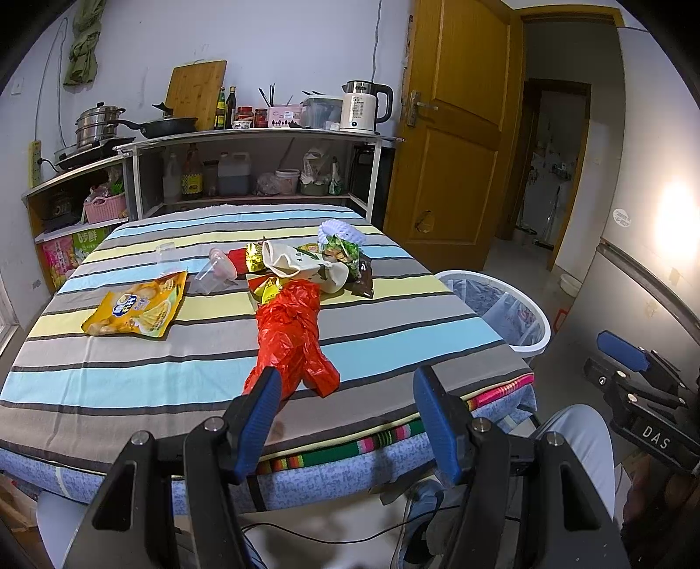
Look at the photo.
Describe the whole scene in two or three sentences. A table with a striped cloth stands in a room, with crumpled packaging, a red bag and clear cups lying on it. Behind it is a counter with a pan, a cutting board, bottles and an electric kettle, next to an open door. A lined waste bin sits to the right of the table, and black and blue gripper parts are visible in the foreground.
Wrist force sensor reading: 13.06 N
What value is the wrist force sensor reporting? The wrist force sensor is reporting 13.06 N.
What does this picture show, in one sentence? A robot's grippers face a cloth-covered table holding a pile of wrappers, bags and plastic cups in a home kitchen area.
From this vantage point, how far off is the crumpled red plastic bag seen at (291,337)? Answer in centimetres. about 17.4 cm
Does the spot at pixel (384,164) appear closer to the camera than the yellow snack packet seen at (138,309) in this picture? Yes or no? no
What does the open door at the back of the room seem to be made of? Brown wood
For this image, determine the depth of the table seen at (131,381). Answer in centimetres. about 16.2 cm
